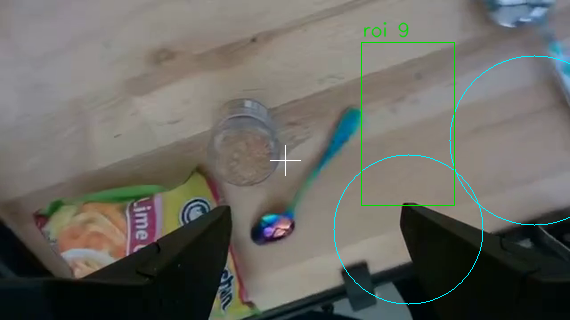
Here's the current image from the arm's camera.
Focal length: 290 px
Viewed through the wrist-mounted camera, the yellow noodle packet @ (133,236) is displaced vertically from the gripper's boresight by 0.05 m down.
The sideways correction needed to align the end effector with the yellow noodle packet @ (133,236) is 0.11 m to the left.
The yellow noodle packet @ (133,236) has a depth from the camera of 0.19 m.
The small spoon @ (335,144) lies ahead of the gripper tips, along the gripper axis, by 0.11 m.
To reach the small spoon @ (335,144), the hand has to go right.
